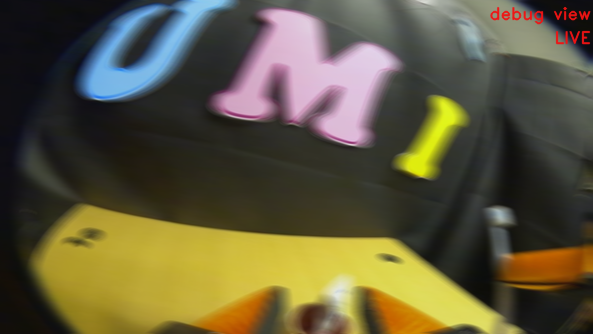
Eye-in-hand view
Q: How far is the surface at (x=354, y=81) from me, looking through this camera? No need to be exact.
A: That's 43cm.
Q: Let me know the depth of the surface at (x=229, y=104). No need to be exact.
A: The camera is 39cm from the surface at (x=229, y=104).
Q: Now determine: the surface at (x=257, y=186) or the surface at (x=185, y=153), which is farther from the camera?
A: Farther: the surface at (x=257, y=186)
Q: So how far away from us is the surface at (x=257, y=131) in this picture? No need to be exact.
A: The depth is 42cm.
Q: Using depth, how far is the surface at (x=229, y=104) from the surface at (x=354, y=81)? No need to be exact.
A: Around 28cm, point to point.
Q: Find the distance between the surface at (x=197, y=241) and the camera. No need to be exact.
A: The surface at (x=197, y=241) sits about 43cm away.
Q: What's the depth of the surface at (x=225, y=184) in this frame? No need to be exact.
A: Its depth is about 45cm.
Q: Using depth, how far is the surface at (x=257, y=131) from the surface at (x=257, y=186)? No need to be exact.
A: The distance is about 14cm.
